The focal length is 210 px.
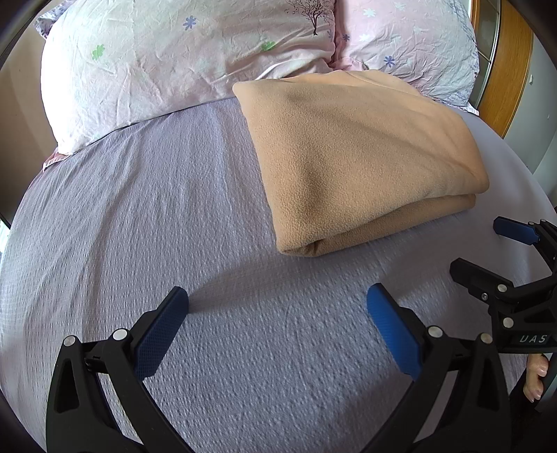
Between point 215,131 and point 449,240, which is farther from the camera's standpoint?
point 215,131

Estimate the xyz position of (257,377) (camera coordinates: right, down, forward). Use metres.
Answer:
(-0.009, 0.070, 0.084)

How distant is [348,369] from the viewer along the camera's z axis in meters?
0.09

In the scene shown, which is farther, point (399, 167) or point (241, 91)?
point (241, 91)

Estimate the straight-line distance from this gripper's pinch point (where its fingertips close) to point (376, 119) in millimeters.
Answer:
137

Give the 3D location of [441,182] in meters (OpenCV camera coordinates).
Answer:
(0.107, -0.030, 0.107)

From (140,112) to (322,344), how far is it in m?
0.33

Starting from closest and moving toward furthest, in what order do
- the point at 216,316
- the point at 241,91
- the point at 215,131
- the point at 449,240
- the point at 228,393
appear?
the point at 228,393 < the point at 216,316 < the point at 449,240 < the point at 241,91 < the point at 215,131

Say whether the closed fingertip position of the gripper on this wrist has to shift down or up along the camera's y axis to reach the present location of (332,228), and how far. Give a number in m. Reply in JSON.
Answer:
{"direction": "up", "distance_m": 0.035}

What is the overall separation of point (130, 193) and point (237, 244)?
0.357 feet

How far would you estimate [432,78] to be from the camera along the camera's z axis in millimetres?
284

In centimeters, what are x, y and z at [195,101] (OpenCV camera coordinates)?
(-11.2, -17.6, 24.6)

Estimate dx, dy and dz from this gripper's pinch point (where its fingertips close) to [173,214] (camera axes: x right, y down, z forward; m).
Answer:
(-0.071, -0.045, 0.006)

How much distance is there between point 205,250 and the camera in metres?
0.12

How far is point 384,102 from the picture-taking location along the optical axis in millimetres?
148

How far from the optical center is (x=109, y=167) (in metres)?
0.18

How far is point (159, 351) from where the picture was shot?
0.07 meters

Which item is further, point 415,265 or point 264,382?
point 415,265

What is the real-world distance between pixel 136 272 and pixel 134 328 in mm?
57

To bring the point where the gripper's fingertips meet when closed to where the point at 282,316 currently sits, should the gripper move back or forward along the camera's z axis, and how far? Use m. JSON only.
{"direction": "back", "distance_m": 0.029}

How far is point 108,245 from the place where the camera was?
0.12 meters

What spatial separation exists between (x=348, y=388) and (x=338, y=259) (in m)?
0.07

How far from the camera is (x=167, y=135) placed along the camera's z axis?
200 mm

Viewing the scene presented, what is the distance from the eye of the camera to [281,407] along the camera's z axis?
0.247 feet

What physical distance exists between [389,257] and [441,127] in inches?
5.09

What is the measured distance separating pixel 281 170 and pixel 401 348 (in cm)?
10.1

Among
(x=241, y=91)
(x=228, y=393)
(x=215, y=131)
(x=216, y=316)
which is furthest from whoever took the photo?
(x=215, y=131)
